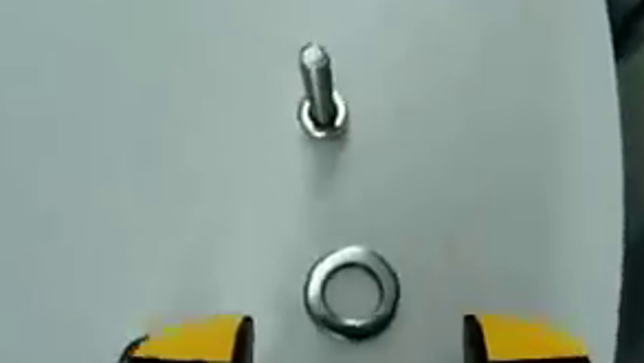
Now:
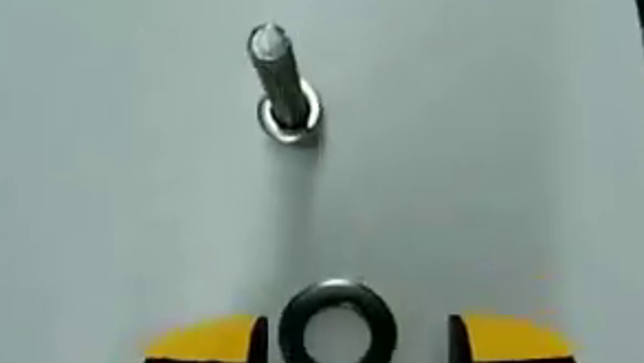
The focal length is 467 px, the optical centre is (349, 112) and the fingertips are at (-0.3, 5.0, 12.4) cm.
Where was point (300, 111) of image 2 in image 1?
[329, 112]
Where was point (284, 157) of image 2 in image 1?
[316, 150]
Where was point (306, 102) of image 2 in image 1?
[334, 106]
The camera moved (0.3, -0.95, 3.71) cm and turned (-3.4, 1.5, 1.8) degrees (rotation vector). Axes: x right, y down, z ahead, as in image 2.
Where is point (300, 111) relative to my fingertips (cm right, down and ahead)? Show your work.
Match in image 1: (329, 112)
Lens distortion: small
With the camera's turn undone = (329, 112) rotated by (3.4, -1.5, -1.8) degrees = (316, 85)
Disparity in y = 85 - 111 = -26 px
Pixels from centre = 85 - 112 = -27 px
Depth = (focal length * move down - pixels from centre * move ahead) / disparity = (467 * (-0.95) - (-27) * 3.71) / (-26) = (-443.65 - (-100.17)) / (-26) = -343.48 / (-26) = 13.2 cm
Right of the camera = (x - centre x) * depth / focal length = (300 - 349) * 13.2 / 467 = -1.4 cm
Down from the camera = (y - centre y) * depth / focal length = (111 - 112) * 13.2 / 467 = 0.0 cm
Offset = (right, down, depth) - fingertips = (-1.4, 0.0, 13.2) - (-0.3, 5.0, 12.4) = (-1.1, -5.0, 0.8) cm
Is that point where the fingertips would close? no
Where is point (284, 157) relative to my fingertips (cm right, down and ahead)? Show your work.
Match in image 1: (316, 150)
Lens distortion: small
With the camera's turn undone = (316, 150) rotated by (3.4, -1.5, -1.8) degrees = (305, 123)
Disparity in y = 123 - 157 = -34 px
Pixels from centre = 123 - 112 = 11 px
Depth = (focal length * move down - pixels from centre * move ahead) / disparity = (467 * (-0.95) - 11 * 3.71) / (-34) = (-443.65 - 40.81) / (-34) = -484.46 / (-34) = 14.2 cm
Right of the camera = (x - centre x) * depth / focal length = (284 - 349) * 14.2 / 467 = -2.0 cm
Down from the camera = (y - centre y) * depth / focal length = (157 - 112) * 14.2 / 467 = 1.4 cm
Offset = (right, down, depth) - fingertips = (-2.0, 1.4, 14.2) - (-0.3, 5.0, 12.4) = (-1.7, -3.6, 1.8) cm
Is that point where the fingertips would close? no
